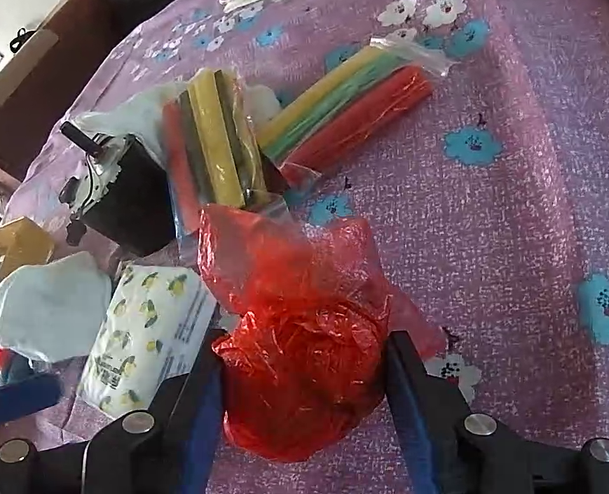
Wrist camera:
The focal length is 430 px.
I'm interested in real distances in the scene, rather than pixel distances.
The distance of point column 385, row 374 from point column 474, row 150 is about 10 centimeters.
Point column 29, row 211 and point column 541, row 237 are 55 centimeters apart.
The actual distance between point column 258, row 453 and point column 601, row 311 is close to 11 centimeters.
